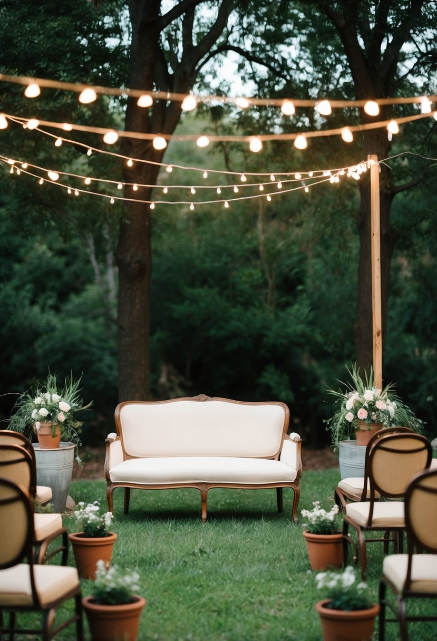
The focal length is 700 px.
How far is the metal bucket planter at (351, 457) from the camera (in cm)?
629.3
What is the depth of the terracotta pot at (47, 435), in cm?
652.3
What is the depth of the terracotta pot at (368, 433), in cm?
626.2
